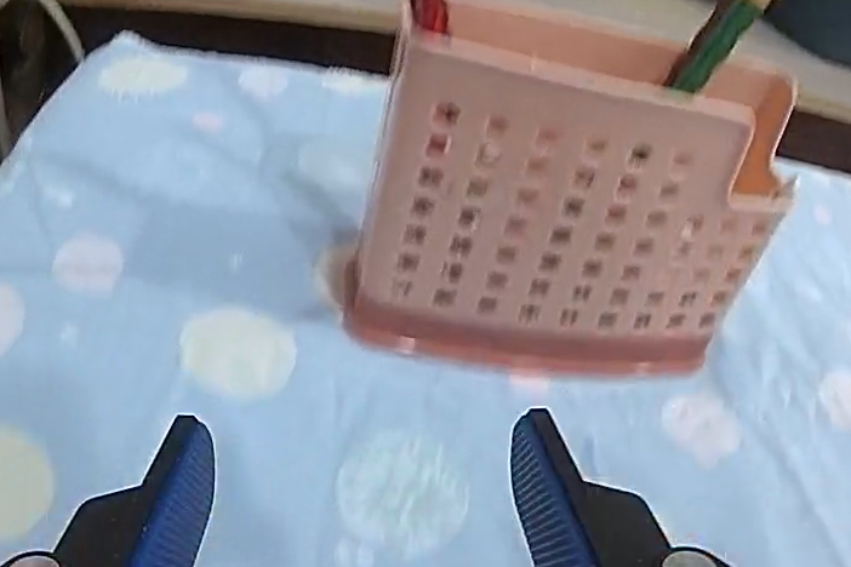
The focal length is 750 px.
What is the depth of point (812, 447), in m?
0.310
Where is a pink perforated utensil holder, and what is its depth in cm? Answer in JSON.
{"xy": [561, 215], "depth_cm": 28.5}
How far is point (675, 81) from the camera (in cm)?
29.9
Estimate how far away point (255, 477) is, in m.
0.269
